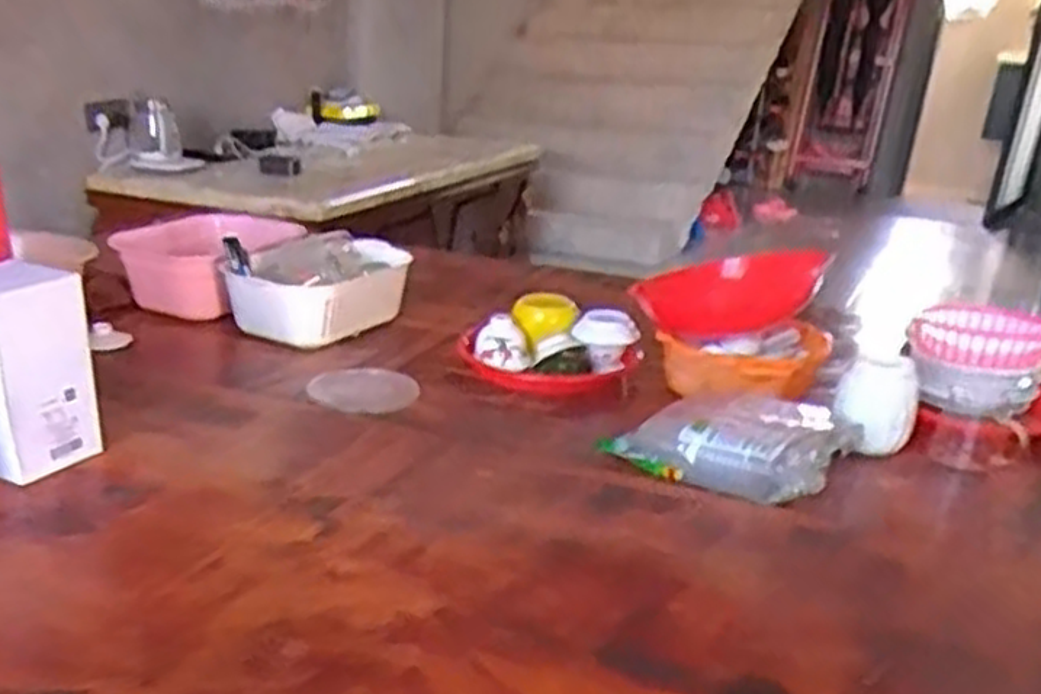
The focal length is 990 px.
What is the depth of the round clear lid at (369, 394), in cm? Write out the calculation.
Opposite edges: (305, 390), (420, 390)
Real size ≈ 15.8 cm
Size in the image = 420 - 305 = 115 px
Distance from the camera = focal length × real size / size in the image = 990 × 15.8 / 115 = 136.0 cm
